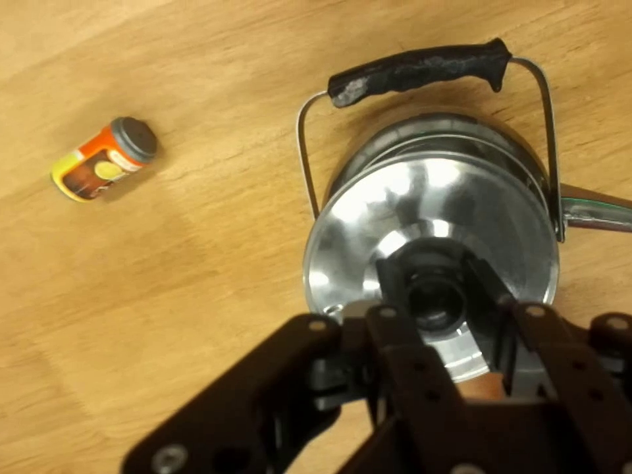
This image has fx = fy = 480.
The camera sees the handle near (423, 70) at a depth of twenty centimetres.
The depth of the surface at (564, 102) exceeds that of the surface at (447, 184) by nine centimetres.
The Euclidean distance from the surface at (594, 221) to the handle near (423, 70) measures eleven centimetres.
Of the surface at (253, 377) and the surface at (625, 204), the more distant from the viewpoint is the surface at (625, 204).
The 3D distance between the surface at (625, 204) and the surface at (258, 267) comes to twenty-one centimetres.
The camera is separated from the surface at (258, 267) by thirty-one centimetres.
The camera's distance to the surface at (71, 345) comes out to thirty-six centimetres.
